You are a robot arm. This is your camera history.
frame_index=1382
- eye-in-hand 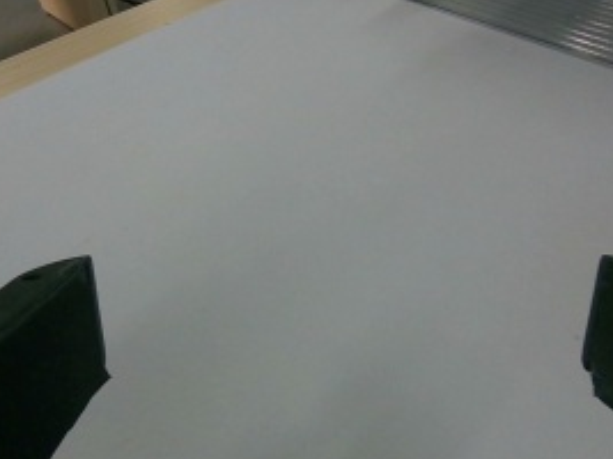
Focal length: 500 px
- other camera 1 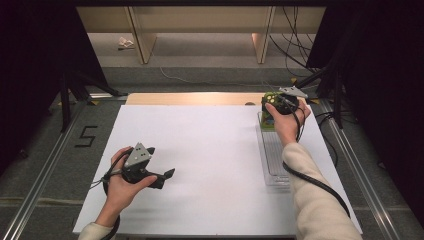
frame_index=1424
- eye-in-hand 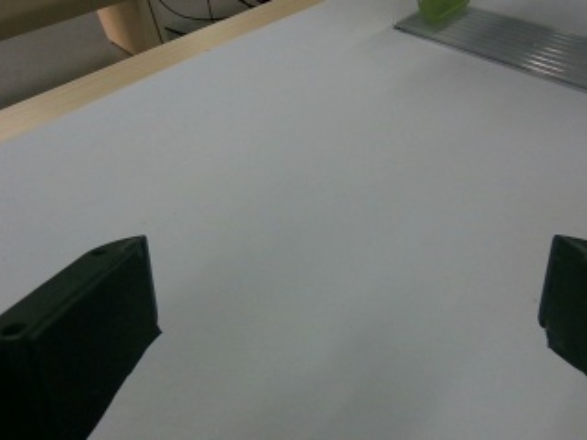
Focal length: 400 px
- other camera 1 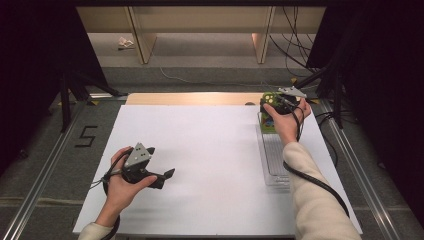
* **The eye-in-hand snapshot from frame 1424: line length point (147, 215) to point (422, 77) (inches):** 10.0
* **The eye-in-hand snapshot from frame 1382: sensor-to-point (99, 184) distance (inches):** 10.7
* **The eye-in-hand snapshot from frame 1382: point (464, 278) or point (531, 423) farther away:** point (464, 278)
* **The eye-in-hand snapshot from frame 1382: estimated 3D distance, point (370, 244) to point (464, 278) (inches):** 1.8
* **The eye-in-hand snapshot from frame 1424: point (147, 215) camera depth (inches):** 10.0
